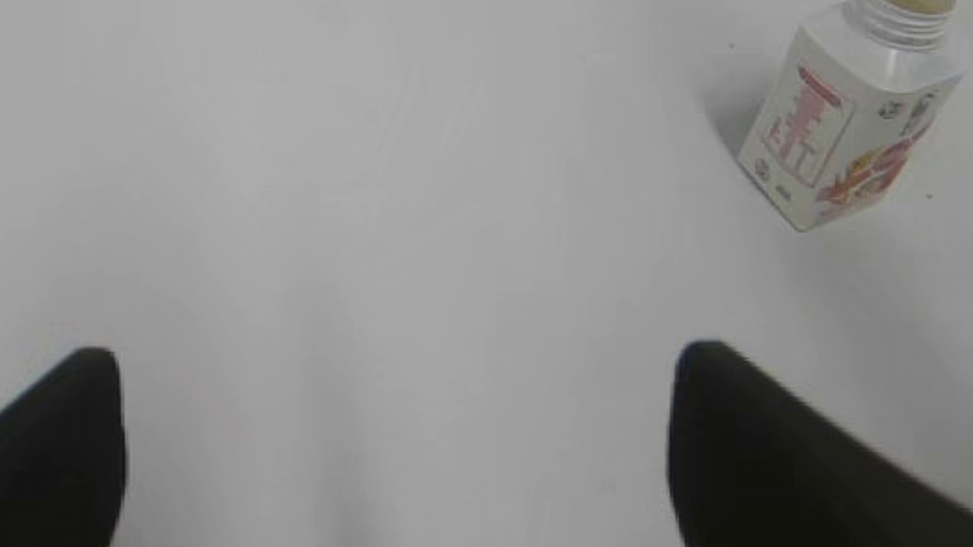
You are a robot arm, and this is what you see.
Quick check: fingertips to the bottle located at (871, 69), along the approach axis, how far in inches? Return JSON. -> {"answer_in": 8.1}
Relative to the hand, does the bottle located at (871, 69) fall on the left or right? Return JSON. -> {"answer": "right"}
